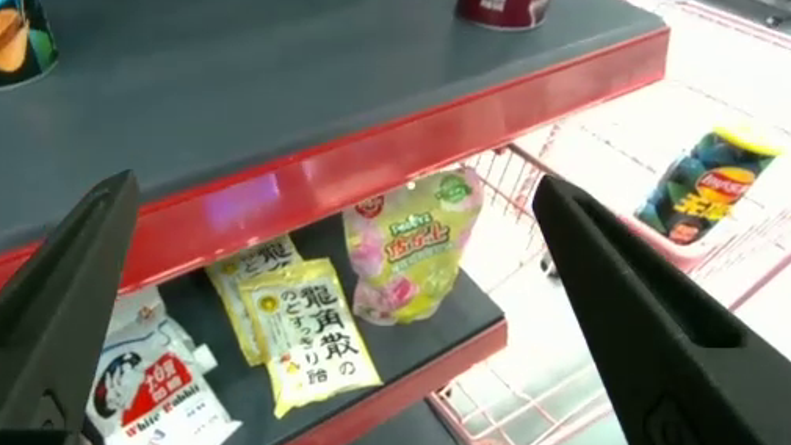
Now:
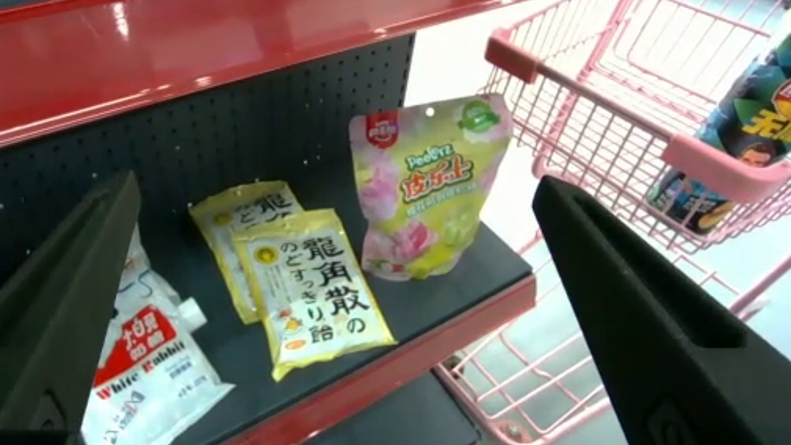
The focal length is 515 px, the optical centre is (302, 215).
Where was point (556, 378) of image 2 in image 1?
[536, 400]
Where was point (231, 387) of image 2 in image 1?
[239, 424]
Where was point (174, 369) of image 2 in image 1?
[190, 409]
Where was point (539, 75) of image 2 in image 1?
[507, 151]
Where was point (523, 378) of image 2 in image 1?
[506, 400]
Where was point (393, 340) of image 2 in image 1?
[380, 381]
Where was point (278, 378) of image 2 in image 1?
[279, 416]
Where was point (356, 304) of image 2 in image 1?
[347, 349]
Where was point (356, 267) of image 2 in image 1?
[348, 313]
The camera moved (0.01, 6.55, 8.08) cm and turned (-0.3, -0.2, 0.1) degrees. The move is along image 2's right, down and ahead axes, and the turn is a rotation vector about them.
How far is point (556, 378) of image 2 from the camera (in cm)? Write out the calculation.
Match in image 1: (536, 400)
Lens distortion: small
With the camera's turn undone = (536, 400) rotated by (0.3, 0.2, -0.1) degrees = (538, 397)
Shift in y = 397 − 378 = 19 px
Pixels from centre = 397 − 215 = 182 px
Depth = (focal length × move down − pixels from centre × move ahead) / shift = (515 × 6.55 − 182 × 8.08) / 19 = (3373.25 − 1470.56) / 19 = 1902.69 / 19 = 100.1 cm
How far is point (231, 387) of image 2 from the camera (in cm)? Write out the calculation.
Match in image 1: (239, 424)
Lens distortion: small
With the camera's turn undone = (239, 424) rotated by (0.3, 0.2, -0.1) degrees = (241, 421)
Shift in y = 421 − 387 = 34 px
Pixels from centre = 421 − 215 = 206 px
Depth = (focal length × move down − pixels from centre × move ahead) / shift = (515 × 6.55 − 206 × 8.08) / 34 = (3373.25 − 1664.48) / 34 = 1708.77 / 34 = 50.3 cm
